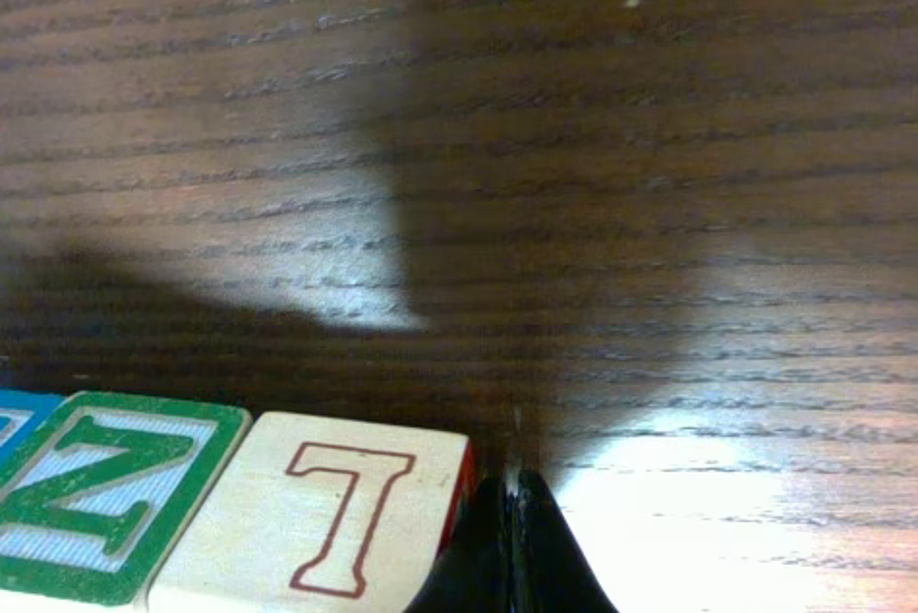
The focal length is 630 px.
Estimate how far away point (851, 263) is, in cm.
7.4
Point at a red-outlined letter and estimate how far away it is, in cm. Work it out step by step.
Pixel: (329, 575)
Endpoints: (329, 594), (353, 448)
Size in the image = sqrt((353 - 329)**2 + (594 - 448)**2) = 148 px
Physical size ~ 1.8 cm
Distance from the camera = focal length * physical size / size in the image = 630 * 1.8 / 148 = 7.7 cm
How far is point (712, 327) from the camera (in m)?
0.080
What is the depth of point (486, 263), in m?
0.081
